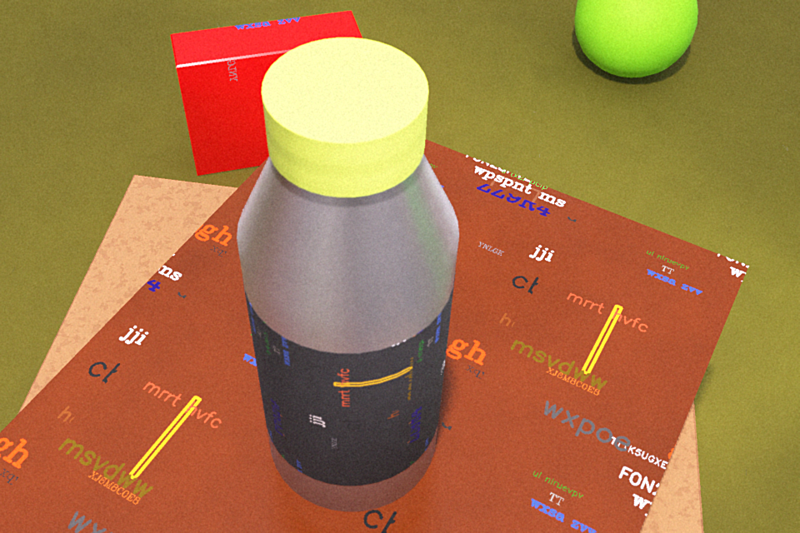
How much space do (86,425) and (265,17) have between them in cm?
37.3

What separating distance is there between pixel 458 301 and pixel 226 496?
3.72 inches

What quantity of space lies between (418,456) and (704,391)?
0.208 m

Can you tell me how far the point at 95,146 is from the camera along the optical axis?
491 mm

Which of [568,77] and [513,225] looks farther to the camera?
[568,77]

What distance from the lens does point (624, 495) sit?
0.819 ft

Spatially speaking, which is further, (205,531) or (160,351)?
(160,351)

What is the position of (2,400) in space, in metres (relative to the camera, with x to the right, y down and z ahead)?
(-0.169, 0.057, 0.388)

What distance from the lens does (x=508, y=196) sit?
0.323 m

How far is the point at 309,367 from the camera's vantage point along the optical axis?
19.4 centimetres

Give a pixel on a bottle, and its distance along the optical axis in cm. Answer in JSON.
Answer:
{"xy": [348, 273], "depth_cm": 17.5}

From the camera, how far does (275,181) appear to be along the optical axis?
0.174 metres

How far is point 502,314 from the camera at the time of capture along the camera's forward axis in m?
0.289

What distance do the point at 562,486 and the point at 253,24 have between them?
0.951 ft

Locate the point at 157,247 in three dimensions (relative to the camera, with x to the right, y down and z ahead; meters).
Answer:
(-0.085, -0.007, 0.323)

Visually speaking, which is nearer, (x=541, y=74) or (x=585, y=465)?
(x=585, y=465)

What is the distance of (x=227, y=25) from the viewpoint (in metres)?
0.566

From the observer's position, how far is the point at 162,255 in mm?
321
